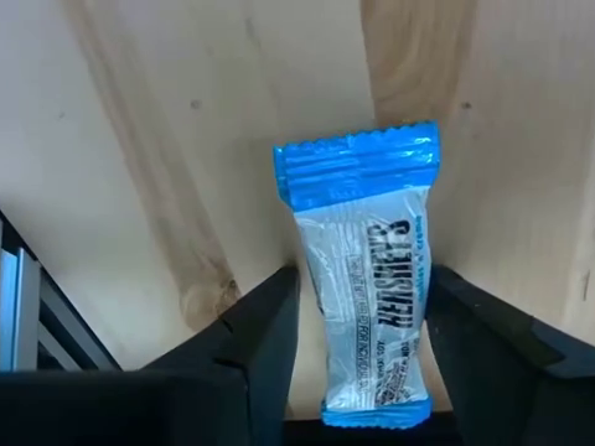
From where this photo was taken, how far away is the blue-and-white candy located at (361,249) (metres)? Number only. 0.082
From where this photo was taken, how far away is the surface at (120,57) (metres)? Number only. 0.076
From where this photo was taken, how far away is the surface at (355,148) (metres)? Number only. 0.073
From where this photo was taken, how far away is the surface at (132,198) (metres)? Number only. 0.094
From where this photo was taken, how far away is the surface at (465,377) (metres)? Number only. 0.079
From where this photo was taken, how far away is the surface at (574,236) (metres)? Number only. 0.086
